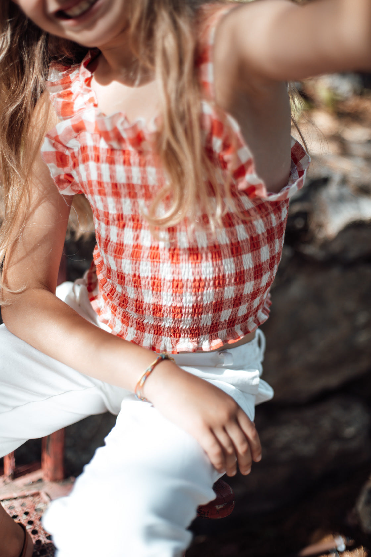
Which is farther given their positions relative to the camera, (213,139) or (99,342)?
(99,342)

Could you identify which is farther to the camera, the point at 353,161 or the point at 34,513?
the point at 353,161

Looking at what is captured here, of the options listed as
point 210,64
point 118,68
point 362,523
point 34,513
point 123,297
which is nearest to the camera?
point 210,64

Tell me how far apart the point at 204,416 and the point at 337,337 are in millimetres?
987

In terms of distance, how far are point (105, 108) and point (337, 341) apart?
1.11 m

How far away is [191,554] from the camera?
142cm

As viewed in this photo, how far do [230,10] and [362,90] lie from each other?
1.27 m

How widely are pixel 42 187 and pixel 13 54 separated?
0.17 m

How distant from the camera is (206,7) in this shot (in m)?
0.46

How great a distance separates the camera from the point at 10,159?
0.61 metres

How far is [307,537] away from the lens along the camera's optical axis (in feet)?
4.47

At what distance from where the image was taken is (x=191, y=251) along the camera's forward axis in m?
0.55

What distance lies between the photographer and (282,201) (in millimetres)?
590

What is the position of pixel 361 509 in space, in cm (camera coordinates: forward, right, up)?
(127, 49, -64)

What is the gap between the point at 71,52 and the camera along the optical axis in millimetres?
602

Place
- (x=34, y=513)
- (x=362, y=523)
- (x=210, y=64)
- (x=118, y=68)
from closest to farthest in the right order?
(x=210, y=64) → (x=118, y=68) → (x=34, y=513) → (x=362, y=523)

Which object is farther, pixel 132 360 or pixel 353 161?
pixel 353 161

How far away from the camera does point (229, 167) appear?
1.56 ft

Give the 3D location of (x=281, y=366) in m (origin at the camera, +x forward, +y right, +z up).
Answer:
(1.40, 0.29, -0.27)

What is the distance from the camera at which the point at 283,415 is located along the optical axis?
59.4 inches

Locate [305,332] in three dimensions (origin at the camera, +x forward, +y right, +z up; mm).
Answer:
(1360, 357, -159)

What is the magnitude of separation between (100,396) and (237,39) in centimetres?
52

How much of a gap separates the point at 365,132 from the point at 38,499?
1.35 m
